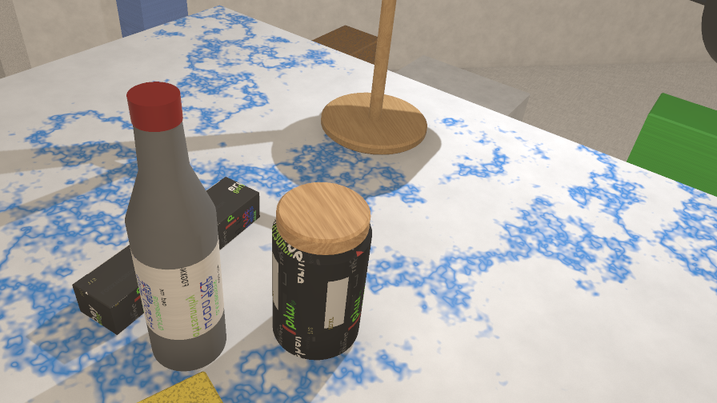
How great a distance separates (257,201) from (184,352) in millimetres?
191

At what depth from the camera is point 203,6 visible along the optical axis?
2598mm

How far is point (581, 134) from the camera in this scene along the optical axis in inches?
105.24

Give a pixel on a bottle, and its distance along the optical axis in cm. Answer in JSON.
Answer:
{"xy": [173, 236], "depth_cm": 37.3}

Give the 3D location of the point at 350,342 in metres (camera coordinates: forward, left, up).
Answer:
(0.482, 0.006, -0.118)

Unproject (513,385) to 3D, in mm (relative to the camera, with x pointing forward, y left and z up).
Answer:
(477, -128, -152)

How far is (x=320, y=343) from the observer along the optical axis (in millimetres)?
459

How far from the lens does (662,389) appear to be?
1.601 ft

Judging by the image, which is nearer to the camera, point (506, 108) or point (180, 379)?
point (180, 379)

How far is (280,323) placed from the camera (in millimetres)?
463

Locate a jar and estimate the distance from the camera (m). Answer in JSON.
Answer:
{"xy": [319, 269], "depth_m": 0.406}

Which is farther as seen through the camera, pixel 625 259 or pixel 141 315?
pixel 625 259

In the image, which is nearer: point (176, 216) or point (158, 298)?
point (176, 216)

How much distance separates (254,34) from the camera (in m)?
0.974

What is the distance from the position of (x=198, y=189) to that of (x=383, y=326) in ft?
0.720

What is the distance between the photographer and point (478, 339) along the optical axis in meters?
0.511

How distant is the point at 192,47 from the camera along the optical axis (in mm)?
915

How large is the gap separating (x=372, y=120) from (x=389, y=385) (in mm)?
391

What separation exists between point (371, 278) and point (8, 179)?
40.8 centimetres
